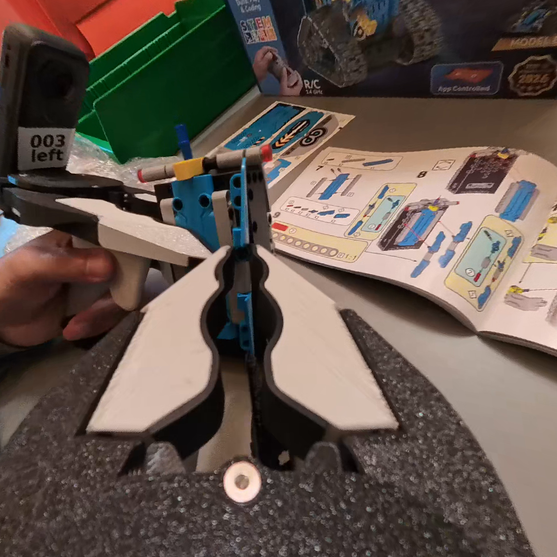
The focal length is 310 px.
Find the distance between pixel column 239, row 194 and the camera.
around 0.142 m
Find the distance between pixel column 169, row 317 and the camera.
around 0.089 m
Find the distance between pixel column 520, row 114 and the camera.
around 0.271 m
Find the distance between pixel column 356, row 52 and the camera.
around 0.319 m
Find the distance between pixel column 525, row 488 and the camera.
around 0.139 m
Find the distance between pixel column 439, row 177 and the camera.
around 0.232 m
